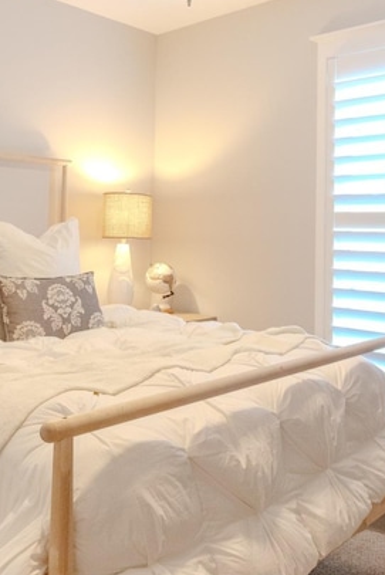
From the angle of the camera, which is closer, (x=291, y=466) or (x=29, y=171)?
(x=291, y=466)

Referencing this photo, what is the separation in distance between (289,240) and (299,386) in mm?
1948

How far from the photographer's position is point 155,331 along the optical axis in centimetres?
271

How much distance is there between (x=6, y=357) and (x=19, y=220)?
1.56 metres

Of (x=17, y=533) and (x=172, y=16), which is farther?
(x=172, y=16)

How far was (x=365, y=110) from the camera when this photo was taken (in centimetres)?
336

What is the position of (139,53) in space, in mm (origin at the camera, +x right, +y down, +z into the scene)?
(-348, -1557, 4261)

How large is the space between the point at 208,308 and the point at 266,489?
252cm

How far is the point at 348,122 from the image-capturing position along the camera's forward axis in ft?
11.3

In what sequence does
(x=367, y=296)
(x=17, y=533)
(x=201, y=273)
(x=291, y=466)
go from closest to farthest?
(x=17, y=533) < (x=291, y=466) < (x=367, y=296) < (x=201, y=273)

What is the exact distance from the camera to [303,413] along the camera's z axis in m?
1.88

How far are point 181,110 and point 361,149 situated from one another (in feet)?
4.39

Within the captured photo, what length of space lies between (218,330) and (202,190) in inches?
66.8

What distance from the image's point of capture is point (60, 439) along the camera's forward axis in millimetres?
1178

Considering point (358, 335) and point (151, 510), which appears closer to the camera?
point (151, 510)

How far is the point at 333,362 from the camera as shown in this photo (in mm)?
2055

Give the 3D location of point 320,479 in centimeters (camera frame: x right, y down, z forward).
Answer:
(35, 52, 196)

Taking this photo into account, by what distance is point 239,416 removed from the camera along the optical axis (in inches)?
65.9

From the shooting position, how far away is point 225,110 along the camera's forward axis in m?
4.01

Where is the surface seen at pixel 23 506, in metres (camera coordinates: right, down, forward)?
(-0.33, 0.41, 1.32)

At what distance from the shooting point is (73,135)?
152 inches

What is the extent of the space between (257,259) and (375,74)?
1.21 meters

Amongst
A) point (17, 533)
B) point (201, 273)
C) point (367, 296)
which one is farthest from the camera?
point (201, 273)
